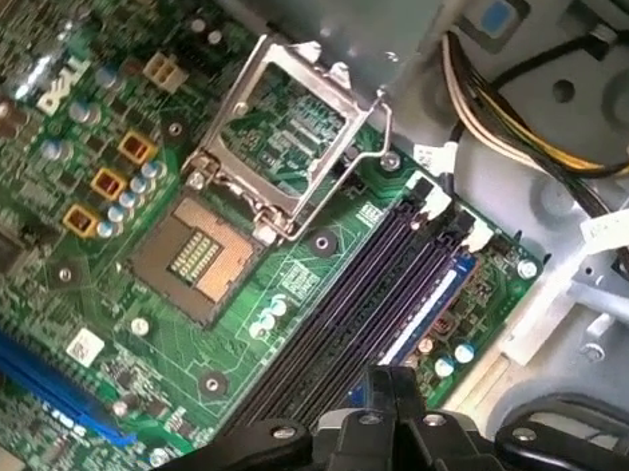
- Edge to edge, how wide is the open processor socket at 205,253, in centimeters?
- 4.0cm
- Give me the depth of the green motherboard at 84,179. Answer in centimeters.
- 21.3cm
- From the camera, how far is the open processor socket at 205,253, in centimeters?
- 21.7cm
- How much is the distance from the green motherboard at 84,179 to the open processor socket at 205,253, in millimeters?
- 57mm
